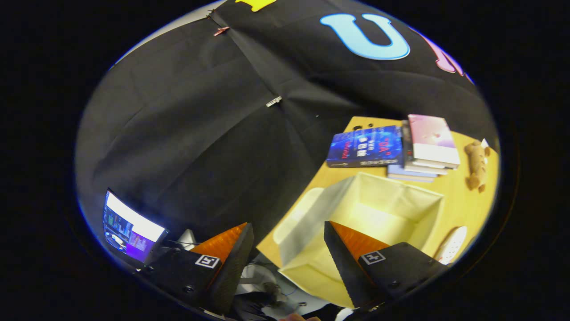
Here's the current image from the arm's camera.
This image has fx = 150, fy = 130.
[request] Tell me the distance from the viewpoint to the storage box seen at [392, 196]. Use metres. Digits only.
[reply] 0.25
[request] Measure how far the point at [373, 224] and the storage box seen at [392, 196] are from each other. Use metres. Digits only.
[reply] 0.12
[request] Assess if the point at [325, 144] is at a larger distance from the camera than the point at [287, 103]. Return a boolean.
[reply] true
